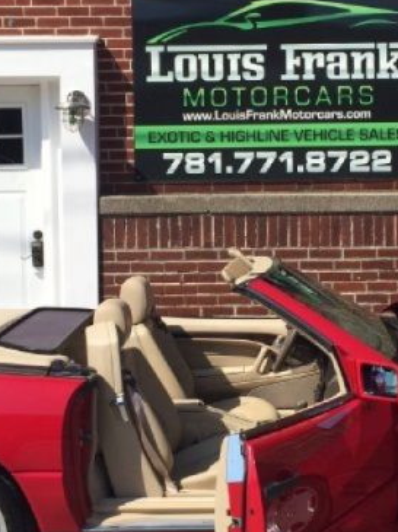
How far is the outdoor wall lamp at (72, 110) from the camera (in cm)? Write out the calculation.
Opposite edges: (70, 90), (90, 121)
Real size ≈ 24.9 cm
Size in pixels = √((90 - 70)² + (121 - 90)²) = 37 px
Focal length ≈ 1050 px
Distance from the camera = focal length × real size / size in pixels = 1050 × 24.9 / 37 = 706.6 cm
